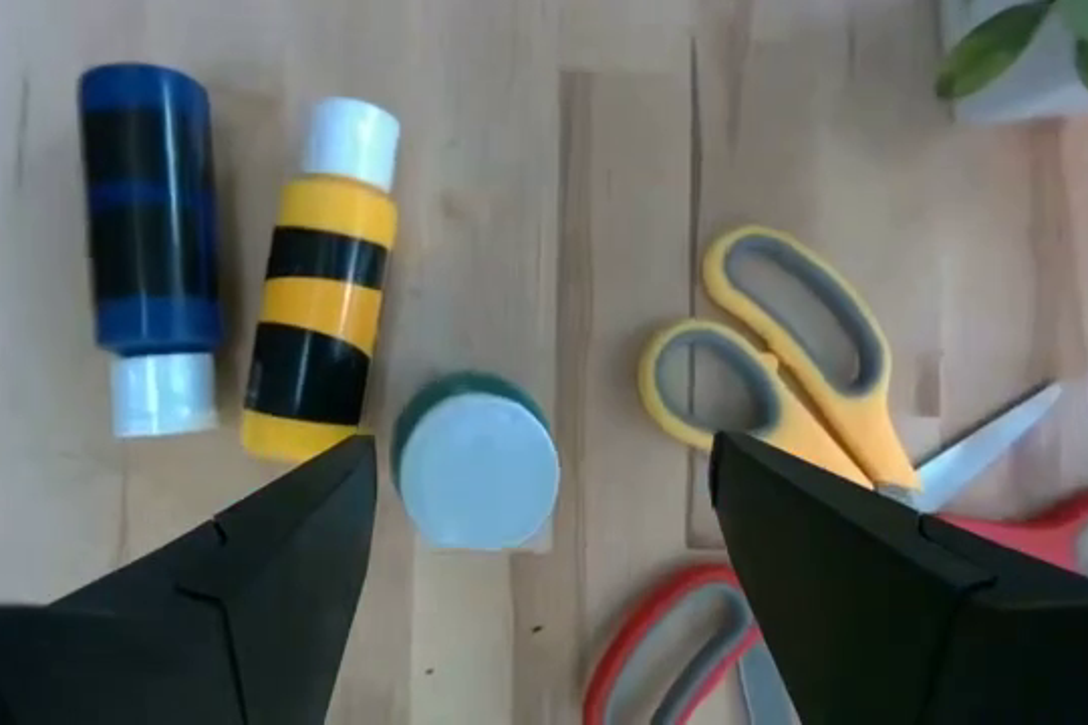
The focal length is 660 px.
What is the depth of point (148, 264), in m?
0.172
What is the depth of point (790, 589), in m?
0.084
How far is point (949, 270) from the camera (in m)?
0.222
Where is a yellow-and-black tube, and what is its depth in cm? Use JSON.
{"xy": [323, 303], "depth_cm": 17.4}
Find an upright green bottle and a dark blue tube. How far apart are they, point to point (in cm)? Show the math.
Upright green bottle: at (476, 464), depth ≈ 10.9 cm
Dark blue tube: at (152, 240), depth ≈ 17.2 cm
Difference in the image plane ≈ 10.0 cm
Depth difference = 17.2 − 10.9 = 6.3 cm
Straight-line distance = √(difference in the image plane² + depth difference²) = √(10.0² + 6.3²) = 11.8 cm
